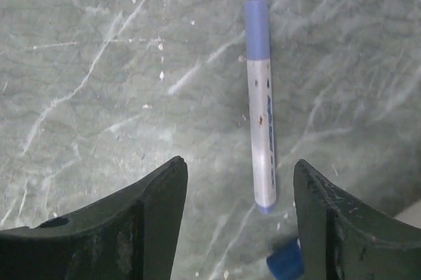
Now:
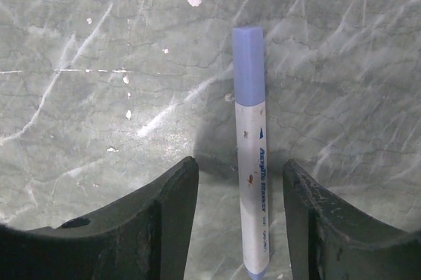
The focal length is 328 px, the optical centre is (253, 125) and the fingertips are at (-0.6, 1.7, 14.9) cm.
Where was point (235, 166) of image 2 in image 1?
[246, 114]
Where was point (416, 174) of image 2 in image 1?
[391, 117]
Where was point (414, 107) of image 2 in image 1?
[384, 61]
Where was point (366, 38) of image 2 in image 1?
[344, 8]
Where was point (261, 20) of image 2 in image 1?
out of view
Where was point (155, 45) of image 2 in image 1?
[184, 18]
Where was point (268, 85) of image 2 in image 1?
[272, 47]
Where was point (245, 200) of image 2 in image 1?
[256, 140]
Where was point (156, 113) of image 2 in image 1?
[184, 73]
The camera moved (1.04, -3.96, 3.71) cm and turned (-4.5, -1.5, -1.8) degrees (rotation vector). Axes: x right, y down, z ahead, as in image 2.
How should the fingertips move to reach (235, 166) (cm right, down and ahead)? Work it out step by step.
Same point in image 1: (246, 114)
Lens distortion: small
With the camera's turn undone = (246, 114) rotated by (4.5, 1.5, 1.8) degrees = (255, 88)
Disparity in y = 88 − 166 = -78 px
Pixels from centre = 88 − 125 = -37 px
Depth = (focal length × move down − pixels from centre × move ahead) / disparity = (328 × (-3.96) − (-37) × 3.71) / (-78) = (-1298.88 − (-137.27)) / (-78) = -1161.61 / (-78) = 14.9 cm
Right of the camera = (x − centre x) × depth / focal length = (235 − 253) × 14.9 / 328 = -0.8 cm
Down from the camera = (y − centre y) × depth / focal length = (166 − 125) × 14.9 / 328 = 1.9 cm
Offset = (right, down, depth) − fingertips = (-0.8, 1.9, 14.9) − (-0.6, 1.7, 14.9) = (-0.2, 0.2, 0.0) cm
Would closing now pinch that exact spot? yes
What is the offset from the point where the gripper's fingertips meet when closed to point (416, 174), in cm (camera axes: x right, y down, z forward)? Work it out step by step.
Same point in image 1: (391, 117)
Lens distortion: small
With the camera's turn undone = (391, 117) rotated by (4.5, 1.5, 1.8) degrees = (402, 95)
Disparity in y = 95 − 174 = -79 px
Pixels from centre = 95 − 125 = -30 px
Depth = (focal length × move down − pixels from centre × move ahead) / disparity = (328 × (-3.96) − (-30) × 3.71) / (-79) = (-1298.88 − (-111.3)) / (-79) = -1187.58 / (-79) = 15.0 cm
Right of the camera = (x − centre x) × depth / focal length = (416 − 253) × 15.0 / 328 = 7.5 cm
Down from the camera = (y − centre y) × depth / focal length = (174 − 125) × 15.0 / 328 = 2.2 cm
Offset = (right, down, depth) − fingertips = (7.5, 2.2, 15.0) − (-0.6, 1.7, 14.9) = (8.1, 0.5, 0.1) cm
Would closing now pinch that exact spot? no
